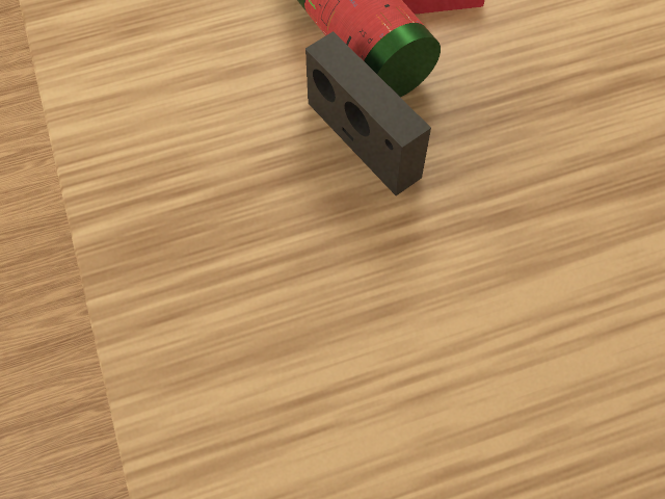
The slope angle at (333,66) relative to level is 1 degree.
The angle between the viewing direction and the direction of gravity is 27 degrees.
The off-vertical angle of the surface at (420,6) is 0 degrees.
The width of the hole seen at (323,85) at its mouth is 1.0 inches.
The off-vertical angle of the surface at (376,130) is 1 degree.
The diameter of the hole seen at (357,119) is 1.0 inches.
